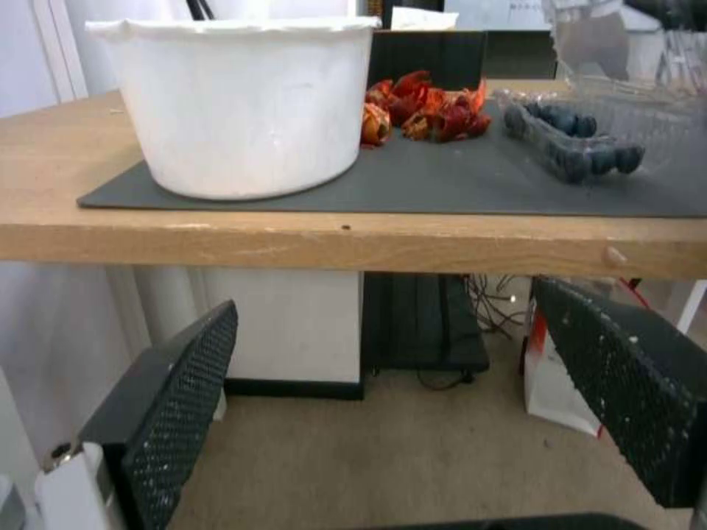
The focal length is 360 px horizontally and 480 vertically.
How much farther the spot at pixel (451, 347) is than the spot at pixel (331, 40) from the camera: 101.3 cm.
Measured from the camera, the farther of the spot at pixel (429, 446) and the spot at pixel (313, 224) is the spot at pixel (429, 446).
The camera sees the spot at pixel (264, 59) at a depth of 22.0 cm.
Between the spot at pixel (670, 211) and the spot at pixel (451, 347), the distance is 103.6 cm.
